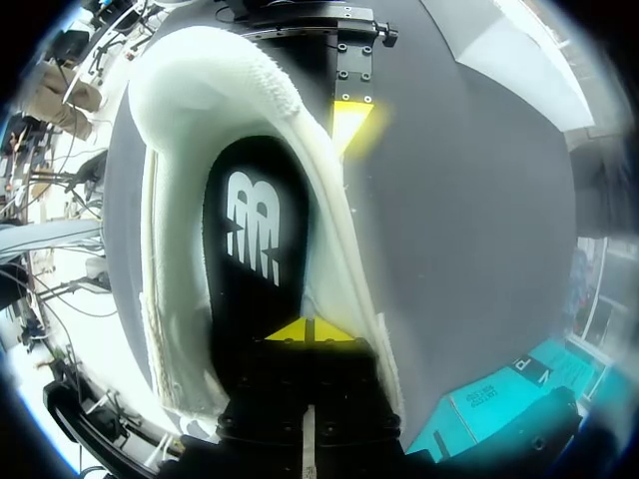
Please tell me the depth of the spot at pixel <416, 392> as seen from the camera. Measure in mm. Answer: 165 mm
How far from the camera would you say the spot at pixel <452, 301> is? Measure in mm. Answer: 151 mm
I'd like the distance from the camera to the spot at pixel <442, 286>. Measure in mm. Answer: 149 mm
